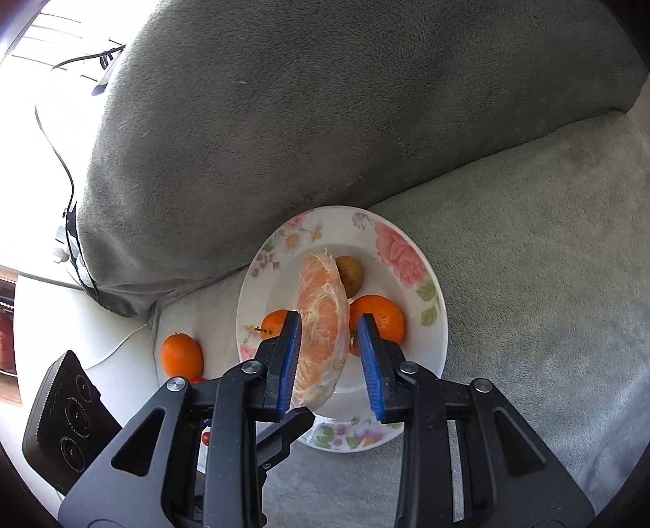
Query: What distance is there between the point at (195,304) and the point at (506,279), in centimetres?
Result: roughly 38.3 cm
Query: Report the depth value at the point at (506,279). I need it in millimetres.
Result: roughly 122 mm
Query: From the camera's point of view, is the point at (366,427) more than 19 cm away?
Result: no
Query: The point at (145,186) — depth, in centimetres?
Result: roughly 11.4 cm
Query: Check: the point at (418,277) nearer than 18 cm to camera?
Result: yes
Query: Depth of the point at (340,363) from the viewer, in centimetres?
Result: roughly 10.8 cm
